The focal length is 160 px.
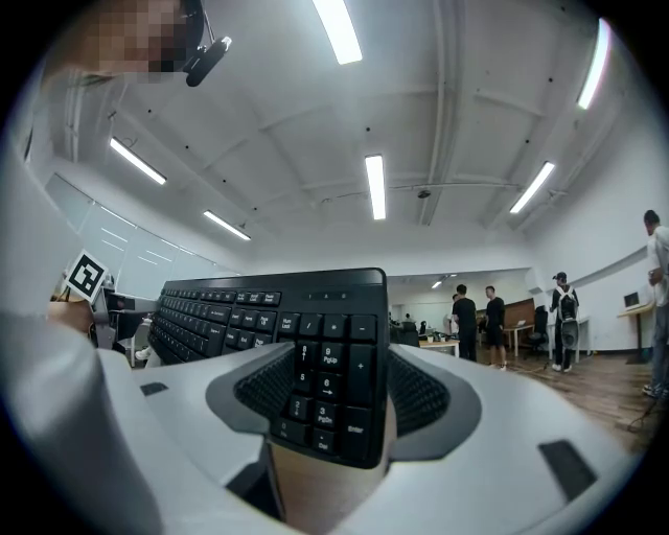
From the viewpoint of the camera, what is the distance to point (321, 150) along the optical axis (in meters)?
2.265

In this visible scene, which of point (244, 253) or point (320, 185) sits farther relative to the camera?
point (244, 253)

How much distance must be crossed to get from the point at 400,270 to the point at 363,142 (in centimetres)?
251.6

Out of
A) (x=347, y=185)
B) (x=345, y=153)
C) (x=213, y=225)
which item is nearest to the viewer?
(x=345, y=153)

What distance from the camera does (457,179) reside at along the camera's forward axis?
85.94 inches

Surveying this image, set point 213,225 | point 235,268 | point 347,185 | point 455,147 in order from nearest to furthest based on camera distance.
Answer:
point 455,147 → point 347,185 → point 213,225 → point 235,268

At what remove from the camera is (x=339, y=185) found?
2918mm

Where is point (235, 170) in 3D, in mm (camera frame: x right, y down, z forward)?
(-1999, -1915, 2509)

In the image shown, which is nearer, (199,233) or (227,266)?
(199,233)

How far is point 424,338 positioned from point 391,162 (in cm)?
317.6

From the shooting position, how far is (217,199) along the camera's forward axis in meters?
2.964

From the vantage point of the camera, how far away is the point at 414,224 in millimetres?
3489

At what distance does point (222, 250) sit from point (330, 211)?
3135 mm

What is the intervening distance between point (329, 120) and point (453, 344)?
395.6 cm

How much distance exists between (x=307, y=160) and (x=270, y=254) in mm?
3003

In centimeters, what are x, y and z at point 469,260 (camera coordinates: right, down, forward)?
(286.0, -14.8, 280.0)

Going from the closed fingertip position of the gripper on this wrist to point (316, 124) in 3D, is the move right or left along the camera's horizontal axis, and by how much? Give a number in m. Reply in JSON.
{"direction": "left", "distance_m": 0.298}

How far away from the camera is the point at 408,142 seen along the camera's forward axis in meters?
1.883

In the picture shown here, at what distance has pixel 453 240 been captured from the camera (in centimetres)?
306.0

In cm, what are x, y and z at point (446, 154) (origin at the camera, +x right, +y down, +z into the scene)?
(168.6, -174.4, 181.1)

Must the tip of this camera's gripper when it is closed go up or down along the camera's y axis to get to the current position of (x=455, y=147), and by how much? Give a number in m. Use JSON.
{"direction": "up", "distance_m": 1.800}

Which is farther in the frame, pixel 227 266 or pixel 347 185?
pixel 227 266

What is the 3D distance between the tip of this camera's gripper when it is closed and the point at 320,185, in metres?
3.311

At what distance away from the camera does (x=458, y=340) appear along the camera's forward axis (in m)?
2.215

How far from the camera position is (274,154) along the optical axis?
7.466 feet

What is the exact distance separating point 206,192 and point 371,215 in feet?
12.774

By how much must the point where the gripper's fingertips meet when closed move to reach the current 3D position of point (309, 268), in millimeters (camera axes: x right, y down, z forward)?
(-679, -41, 3852)
